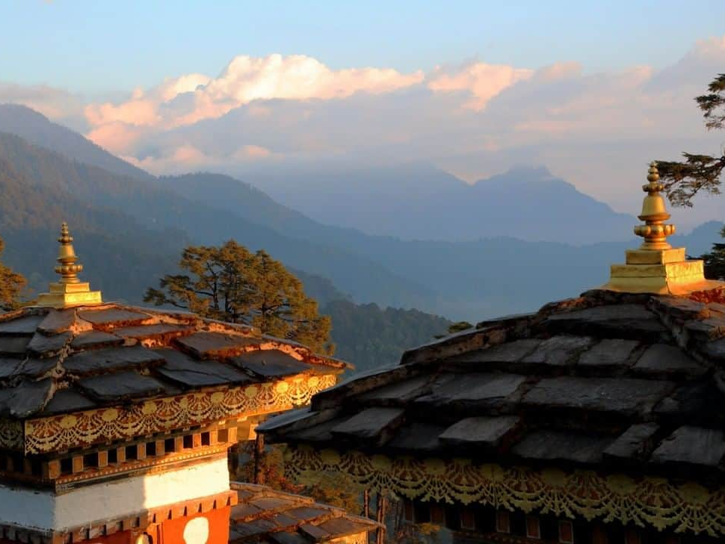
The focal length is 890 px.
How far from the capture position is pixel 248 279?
83.7ft

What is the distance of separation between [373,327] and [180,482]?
58.8m

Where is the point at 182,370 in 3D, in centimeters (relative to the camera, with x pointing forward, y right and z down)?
(742, -151, 82)

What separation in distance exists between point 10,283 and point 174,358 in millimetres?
17043

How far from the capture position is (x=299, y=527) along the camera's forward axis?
10.6 m

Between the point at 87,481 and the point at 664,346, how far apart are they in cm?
473

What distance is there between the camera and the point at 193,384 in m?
7.17

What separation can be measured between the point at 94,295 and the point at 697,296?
17.8 ft

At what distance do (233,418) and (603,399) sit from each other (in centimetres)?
452

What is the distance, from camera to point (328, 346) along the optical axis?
27.1 metres

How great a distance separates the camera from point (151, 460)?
742 cm

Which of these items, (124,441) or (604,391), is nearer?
(604,391)

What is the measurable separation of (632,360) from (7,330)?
5.50 metres

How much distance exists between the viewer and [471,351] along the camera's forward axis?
15.7 feet

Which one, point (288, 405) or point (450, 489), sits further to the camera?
point (288, 405)

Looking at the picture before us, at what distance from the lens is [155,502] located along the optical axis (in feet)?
24.7

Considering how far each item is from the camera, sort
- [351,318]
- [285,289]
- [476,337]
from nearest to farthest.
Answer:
1. [476,337]
2. [285,289]
3. [351,318]

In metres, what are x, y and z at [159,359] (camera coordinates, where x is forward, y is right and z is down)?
(7.29, -1.66, 0.72)

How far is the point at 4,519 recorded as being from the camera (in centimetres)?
710

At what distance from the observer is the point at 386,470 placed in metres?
4.31

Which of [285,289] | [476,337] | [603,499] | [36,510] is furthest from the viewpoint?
[285,289]

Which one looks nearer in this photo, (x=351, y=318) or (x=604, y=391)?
(x=604, y=391)

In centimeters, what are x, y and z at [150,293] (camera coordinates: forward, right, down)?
(2601, -620, 63)
